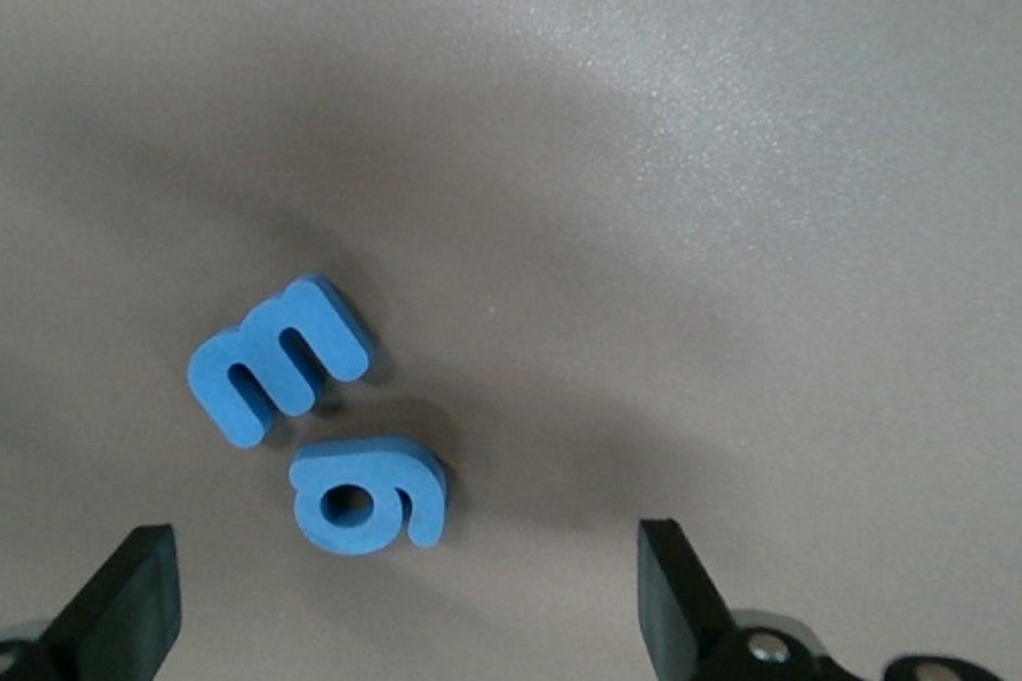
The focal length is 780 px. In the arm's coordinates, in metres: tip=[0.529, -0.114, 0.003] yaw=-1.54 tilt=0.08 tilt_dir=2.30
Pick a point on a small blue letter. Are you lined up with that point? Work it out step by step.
Small blue letter: pixel (390, 469)
Going straight down, the gripper lands at: (412, 522)
Error right in the picture ~ -0.005 m
Error up in the picture ~ 0.012 m
Picture right, in the arm's axes = (cos(yaw), sin(yaw)) = (cos(-1.54), sin(-1.54)) = (0.031, -1.000)
Picture up, in the arm's axes = (-sin(yaw), cos(yaw)) = (1.000, 0.031)
Move = error right * picture right + error up * picture up = -0.005 * (0.031, -1.000) + 0.012 * (1.000, 0.031) = (0.012, 0.005) m
New position = tip + move = (0.529, -0.114) + (0.012, 0.005) = (0.541, -0.109) m
Distance to move = sqrt(0.012**2 + 0.005**2) = 0.013 m
Lined up (within 0.02 m)? 0.013 < 0.02, so yes
